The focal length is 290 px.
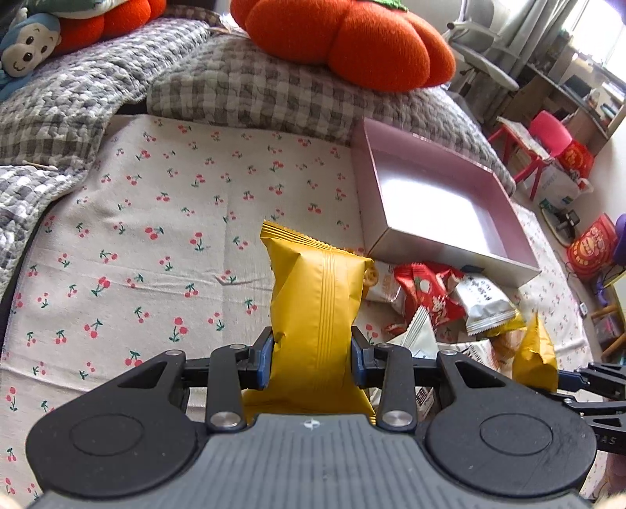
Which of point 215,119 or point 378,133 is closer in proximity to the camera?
point 215,119

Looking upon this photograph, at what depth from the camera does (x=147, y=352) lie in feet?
0.584

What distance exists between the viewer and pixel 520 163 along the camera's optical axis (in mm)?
1484

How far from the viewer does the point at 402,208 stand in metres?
0.332

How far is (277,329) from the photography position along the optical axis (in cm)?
12.9

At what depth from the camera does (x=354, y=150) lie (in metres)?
0.350

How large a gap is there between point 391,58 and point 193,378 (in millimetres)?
380

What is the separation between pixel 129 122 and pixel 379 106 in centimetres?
33.3

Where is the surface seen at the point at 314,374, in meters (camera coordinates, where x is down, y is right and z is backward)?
(0.046, 0.002, -0.119)

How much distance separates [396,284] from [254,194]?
161 mm

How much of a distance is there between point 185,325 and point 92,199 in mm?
155

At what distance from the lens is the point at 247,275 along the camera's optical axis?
9.22 inches

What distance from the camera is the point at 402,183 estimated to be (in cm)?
36.1

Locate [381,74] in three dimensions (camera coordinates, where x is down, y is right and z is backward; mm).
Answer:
(-243, 90, -304)

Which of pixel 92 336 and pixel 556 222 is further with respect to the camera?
pixel 556 222

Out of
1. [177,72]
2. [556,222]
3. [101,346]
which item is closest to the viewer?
[101,346]

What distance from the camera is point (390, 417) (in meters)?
0.059

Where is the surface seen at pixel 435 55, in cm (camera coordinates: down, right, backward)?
(-30.6, 18.1, -31.0)

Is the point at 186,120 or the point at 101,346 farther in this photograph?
the point at 186,120

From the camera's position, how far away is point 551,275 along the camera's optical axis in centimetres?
38.8

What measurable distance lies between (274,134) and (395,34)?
207mm

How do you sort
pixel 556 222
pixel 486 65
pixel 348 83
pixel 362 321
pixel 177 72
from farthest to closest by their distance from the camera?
pixel 556 222, pixel 486 65, pixel 348 83, pixel 177 72, pixel 362 321

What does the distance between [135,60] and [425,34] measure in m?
0.430
